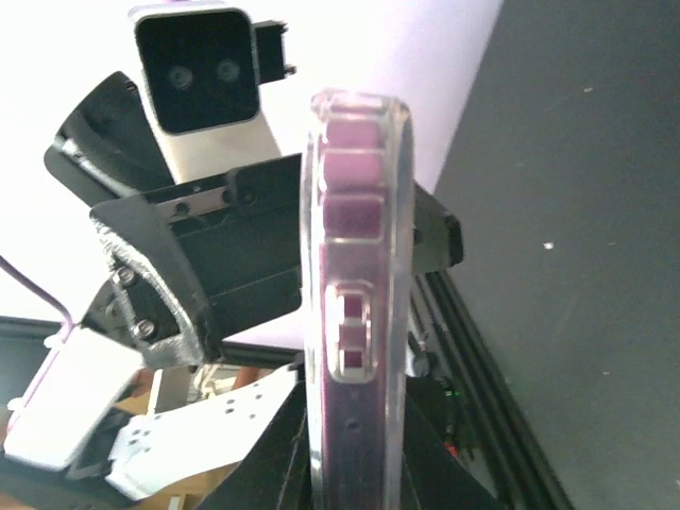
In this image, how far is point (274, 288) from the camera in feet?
0.58

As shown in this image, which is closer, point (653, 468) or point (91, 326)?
point (653, 468)

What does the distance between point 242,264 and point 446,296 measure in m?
0.34

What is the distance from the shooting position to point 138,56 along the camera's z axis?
0.478ft

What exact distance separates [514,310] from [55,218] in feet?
2.02

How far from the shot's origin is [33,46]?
47.6cm

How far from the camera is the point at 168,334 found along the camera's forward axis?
150 mm

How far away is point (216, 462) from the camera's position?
369mm

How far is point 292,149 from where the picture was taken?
57.8 cm

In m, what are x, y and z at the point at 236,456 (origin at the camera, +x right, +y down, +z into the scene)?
(-0.088, 0.177, 0.365)

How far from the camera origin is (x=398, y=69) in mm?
532

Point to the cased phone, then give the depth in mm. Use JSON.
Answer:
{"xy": [356, 320], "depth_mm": 53}

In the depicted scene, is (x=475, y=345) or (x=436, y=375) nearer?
(x=475, y=345)

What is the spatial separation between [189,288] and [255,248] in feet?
0.21

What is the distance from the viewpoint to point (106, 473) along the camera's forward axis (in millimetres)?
368

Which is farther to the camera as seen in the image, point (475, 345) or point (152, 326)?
point (475, 345)

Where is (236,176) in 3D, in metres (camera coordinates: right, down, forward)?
(-0.039, -0.032, 0.165)

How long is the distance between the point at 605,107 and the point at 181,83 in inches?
10.56
